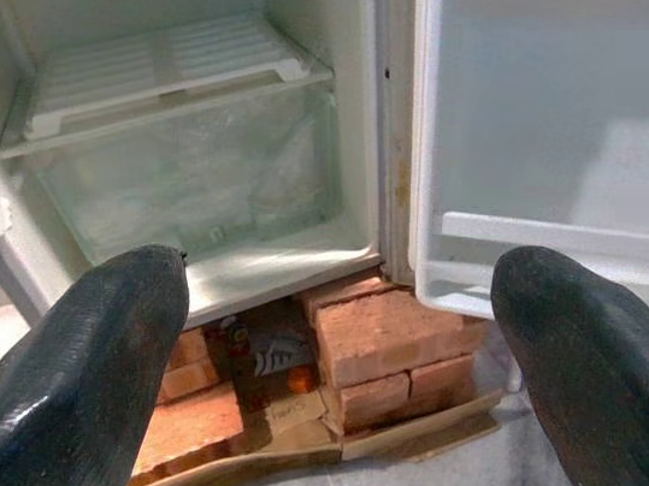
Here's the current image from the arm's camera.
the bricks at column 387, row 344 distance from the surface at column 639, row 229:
305 millimeters
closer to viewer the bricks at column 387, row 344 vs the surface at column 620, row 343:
The surface at column 620, row 343
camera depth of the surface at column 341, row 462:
707 millimeters
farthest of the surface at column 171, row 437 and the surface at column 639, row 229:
The surface at column 171, row 437
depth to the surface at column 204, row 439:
675 millimeters
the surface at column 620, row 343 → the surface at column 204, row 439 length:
693 millimeters
